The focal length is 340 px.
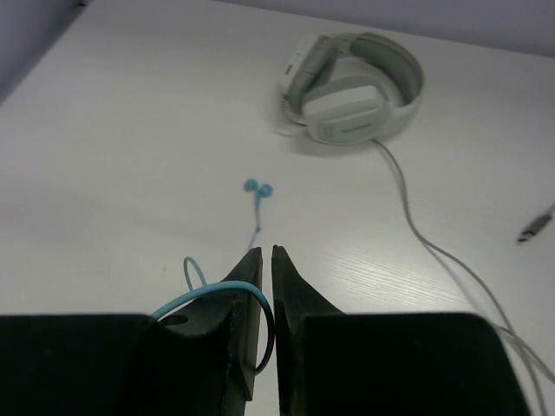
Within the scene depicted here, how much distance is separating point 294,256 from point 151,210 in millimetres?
211

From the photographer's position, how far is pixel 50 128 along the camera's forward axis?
1.833ft

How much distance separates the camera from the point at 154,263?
0.443 meters

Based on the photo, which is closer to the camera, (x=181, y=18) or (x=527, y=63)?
(x=527, y=63)

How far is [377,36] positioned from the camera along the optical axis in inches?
20.33

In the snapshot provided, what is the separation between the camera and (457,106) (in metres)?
0.502

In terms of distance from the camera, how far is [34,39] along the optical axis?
2.227ft

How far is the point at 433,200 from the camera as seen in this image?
1.456 feet

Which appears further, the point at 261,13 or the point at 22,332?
the point at 261,13

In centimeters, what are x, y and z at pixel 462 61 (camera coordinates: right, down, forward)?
(29.0, -23.5, 53.6)

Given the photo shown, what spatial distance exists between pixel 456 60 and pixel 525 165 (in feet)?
0.667

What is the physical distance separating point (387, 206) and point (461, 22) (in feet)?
1.109

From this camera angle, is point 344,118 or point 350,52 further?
point 350,52

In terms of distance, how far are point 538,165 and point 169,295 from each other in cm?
51.0

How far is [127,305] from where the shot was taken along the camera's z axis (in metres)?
0.424

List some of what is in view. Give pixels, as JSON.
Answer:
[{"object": "thin light-blue cable", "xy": [205, 289]}]

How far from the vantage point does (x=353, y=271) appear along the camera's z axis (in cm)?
41.6

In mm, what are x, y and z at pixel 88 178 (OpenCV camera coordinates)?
(-285, -47, 509)
